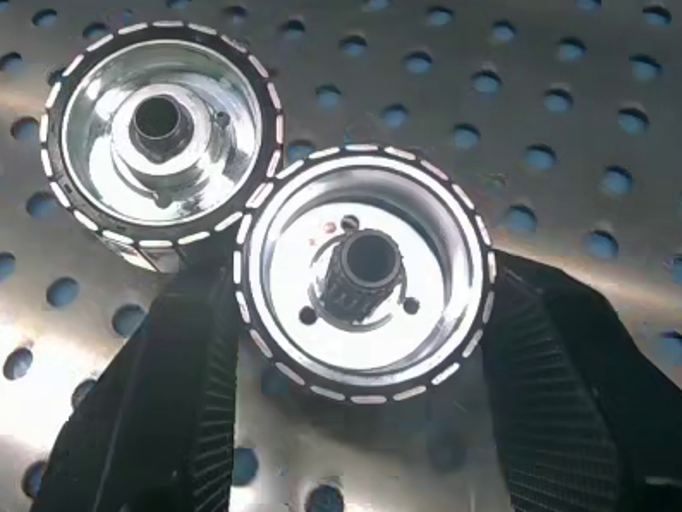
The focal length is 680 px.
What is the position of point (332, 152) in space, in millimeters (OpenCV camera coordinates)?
(-2, -17, 111)

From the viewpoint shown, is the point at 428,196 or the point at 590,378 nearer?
the point at 590,378

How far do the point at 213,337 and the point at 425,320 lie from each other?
34 mm

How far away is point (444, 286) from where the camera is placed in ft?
0.345

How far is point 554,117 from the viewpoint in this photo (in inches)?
6.70

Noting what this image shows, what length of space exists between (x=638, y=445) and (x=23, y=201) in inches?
5.69

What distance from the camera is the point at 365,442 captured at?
0.143 m

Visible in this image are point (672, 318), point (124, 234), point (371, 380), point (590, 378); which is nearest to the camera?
point (590, 378)

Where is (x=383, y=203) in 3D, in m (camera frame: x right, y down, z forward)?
(0.007, -0.009, 0.110)

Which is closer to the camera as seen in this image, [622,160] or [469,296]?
[469,296]

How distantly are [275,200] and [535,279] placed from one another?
0.134 ft

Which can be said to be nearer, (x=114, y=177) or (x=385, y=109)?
(x=114, y=177)

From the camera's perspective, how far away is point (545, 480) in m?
0.082

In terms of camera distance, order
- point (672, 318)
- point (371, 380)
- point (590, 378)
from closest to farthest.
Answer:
point (590, 378) < point (371, 380) < point (672, 318)

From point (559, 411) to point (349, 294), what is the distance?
0.034m

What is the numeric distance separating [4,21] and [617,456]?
194 mm

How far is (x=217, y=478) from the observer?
77mm

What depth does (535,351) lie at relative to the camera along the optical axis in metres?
0.087

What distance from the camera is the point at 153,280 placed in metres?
0.153

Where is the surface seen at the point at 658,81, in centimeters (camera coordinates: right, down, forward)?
(8.0, -4.4, 17.5)

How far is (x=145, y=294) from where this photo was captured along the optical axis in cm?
15.2

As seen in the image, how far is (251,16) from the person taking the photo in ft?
0.608

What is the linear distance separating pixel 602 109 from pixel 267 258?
0.106m
